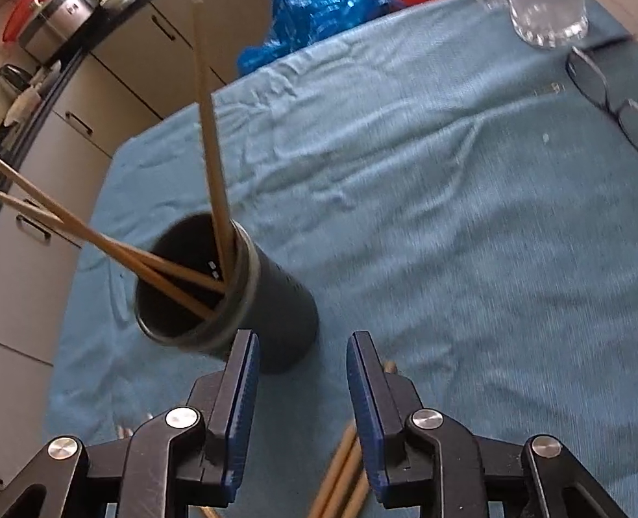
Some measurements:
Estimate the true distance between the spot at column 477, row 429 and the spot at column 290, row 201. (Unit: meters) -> 0.236 meters
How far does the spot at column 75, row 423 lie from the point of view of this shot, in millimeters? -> 346 millimeters
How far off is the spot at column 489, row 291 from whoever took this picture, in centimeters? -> 23.3 centimeters
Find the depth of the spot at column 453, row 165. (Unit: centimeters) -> 28.2 centimeters
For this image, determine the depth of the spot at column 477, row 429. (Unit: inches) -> 7.9 inches
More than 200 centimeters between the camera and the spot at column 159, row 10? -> no
